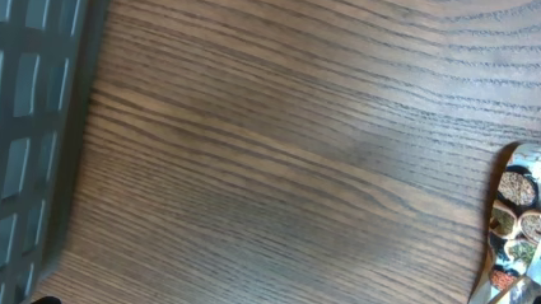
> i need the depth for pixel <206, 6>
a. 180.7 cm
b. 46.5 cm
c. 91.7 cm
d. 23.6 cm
d
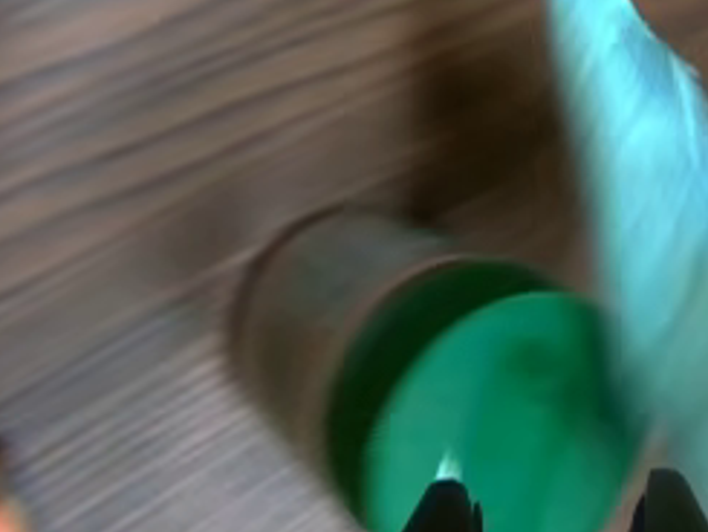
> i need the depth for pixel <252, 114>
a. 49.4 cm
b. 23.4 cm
b
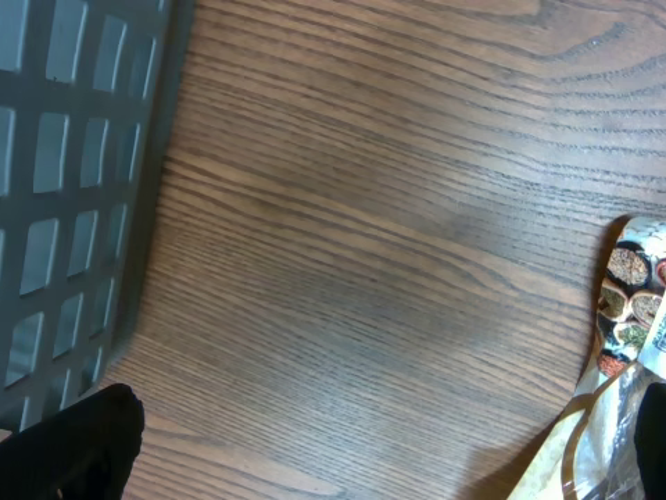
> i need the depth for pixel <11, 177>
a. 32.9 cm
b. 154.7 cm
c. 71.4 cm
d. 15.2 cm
d
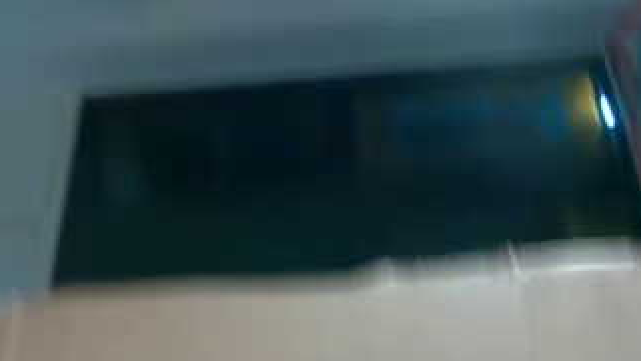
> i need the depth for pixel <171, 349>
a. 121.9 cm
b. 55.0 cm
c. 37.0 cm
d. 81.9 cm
d
